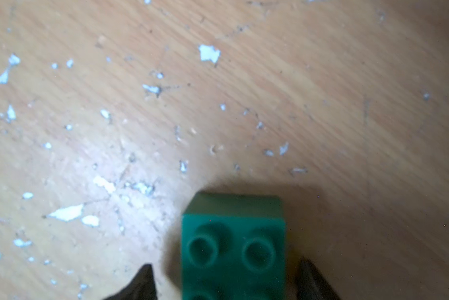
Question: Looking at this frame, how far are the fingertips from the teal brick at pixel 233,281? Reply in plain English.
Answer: The distance from the fingertips to the teal brick at pixel 233,281 is 0.7 inches.

